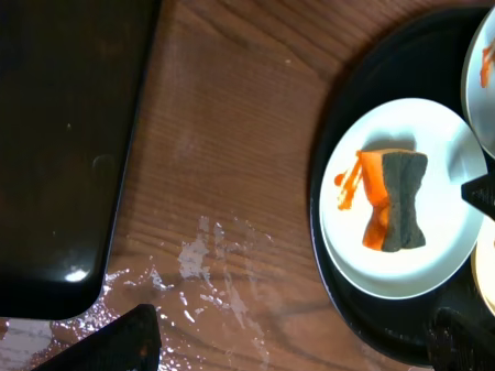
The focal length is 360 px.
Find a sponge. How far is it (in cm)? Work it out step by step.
Pixel: (394, 166)
Opposite edges: (393, 150), (393, 251)
Apparent size = 251 - 150 = 101 px
Real size ~ 8.7 cm
Depth = focal length * real size / apparent size = 360 * 8.7 / 101 = 31.0 cm
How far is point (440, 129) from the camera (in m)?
0.341
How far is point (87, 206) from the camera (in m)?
0.261
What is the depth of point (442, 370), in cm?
8.9
